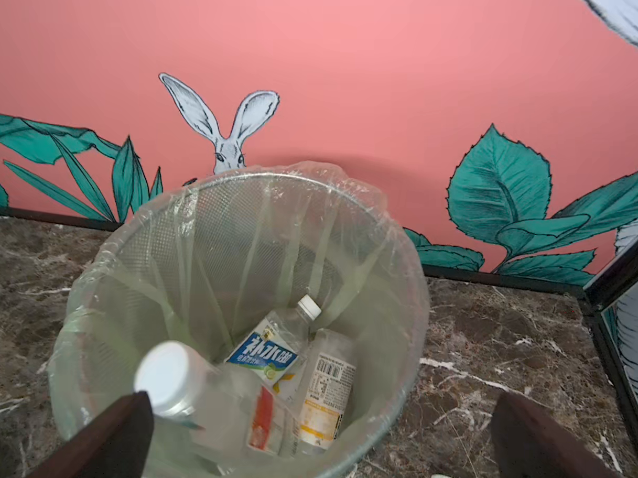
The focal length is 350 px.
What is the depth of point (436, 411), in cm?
48.8
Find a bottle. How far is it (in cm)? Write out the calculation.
Location: (272, 348)
Edges: (260, 322), (298, 357)
Size in the image = √((298 − 260)² + (357 − 322)²) = 52 px
Real size ≈ 5.8 cm
Depth = focal length × real size ÷ size in the image = 350 × 5.8 ÷ 52 = 39.0 cm
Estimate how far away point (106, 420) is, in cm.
8.1
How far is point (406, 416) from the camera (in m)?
0.48
